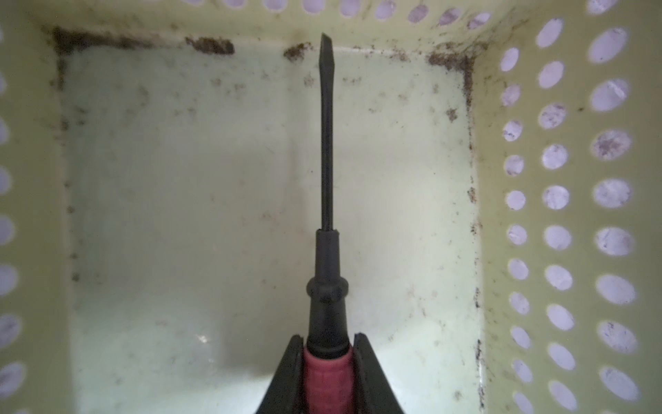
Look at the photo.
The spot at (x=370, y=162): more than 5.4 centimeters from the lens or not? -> Yes.
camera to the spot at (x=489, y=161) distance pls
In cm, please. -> About 10.8 centimeters.
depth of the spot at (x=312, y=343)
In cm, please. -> About 7.8 centimeters.
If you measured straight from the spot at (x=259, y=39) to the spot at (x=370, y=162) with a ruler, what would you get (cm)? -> About 6.8 centimeters.
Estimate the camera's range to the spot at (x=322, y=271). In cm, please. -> About 8.1 centimeters.
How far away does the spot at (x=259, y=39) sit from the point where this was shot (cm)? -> About 9.8 centimeters.
